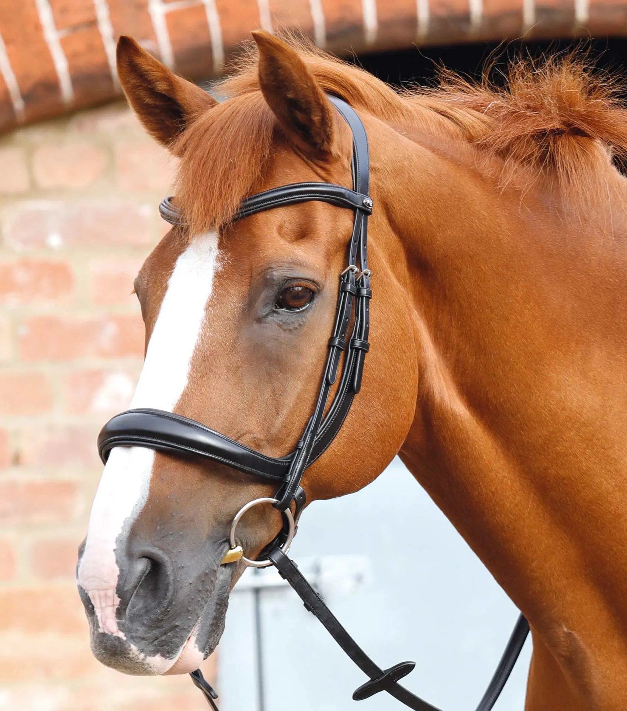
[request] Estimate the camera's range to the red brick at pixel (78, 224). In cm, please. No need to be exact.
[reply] 168 cm
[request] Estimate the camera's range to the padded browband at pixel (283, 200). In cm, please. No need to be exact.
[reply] 100 cm
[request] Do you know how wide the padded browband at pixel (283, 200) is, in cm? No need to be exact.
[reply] 2 cm
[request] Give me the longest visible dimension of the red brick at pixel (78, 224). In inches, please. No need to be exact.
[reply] 9 in
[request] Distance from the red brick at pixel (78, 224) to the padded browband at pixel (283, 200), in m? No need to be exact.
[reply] 0.76 m
